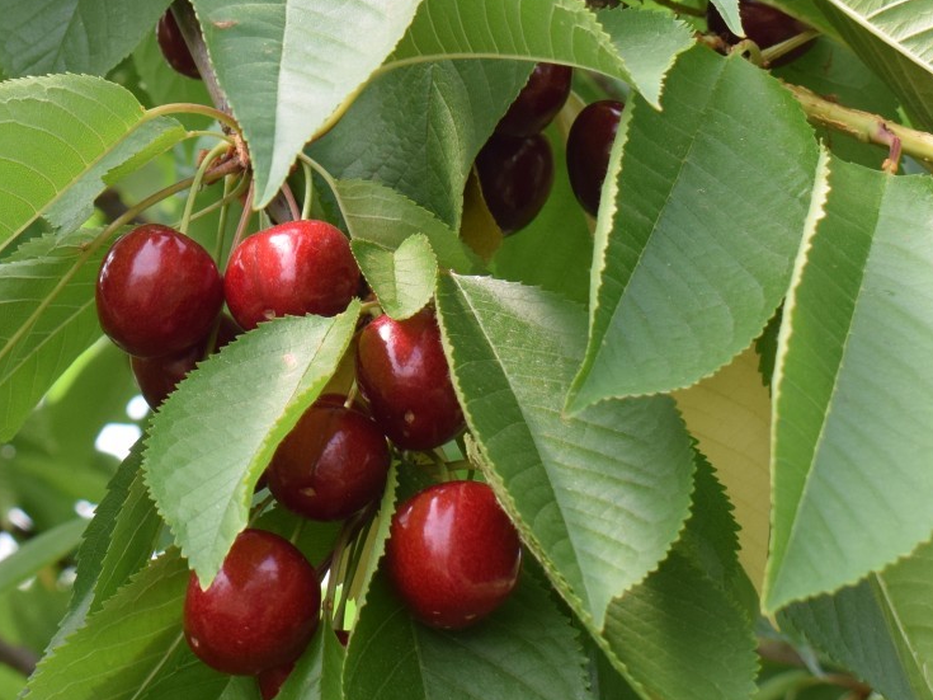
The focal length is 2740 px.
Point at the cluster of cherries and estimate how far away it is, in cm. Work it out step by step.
Location: (321, 442)
Edges: (155, 224), (430, 624)
Size in pixels = √((430 - 155)² + (624 - 224)²) = 485 px
Actual size ≈ 8.1 cm
Distance from the camera = focal length × actual size / size in pixels = 2740 × 8.1 / 485 = 45.8 cm
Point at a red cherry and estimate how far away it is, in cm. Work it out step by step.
Location: (251, 606)
Edges: (210, 666), (296, 544)
Size in pixels = √((296 - 210)² + (666 - 544)²) = 149 px
Actual size ≈ 2.5 cm
Distance from the camera = focal length × actual size / size in pixels = 2740 × 2.5 / 149 = 46.0 cm
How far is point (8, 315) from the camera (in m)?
0.501
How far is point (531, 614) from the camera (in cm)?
45.2
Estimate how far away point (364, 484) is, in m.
0.463
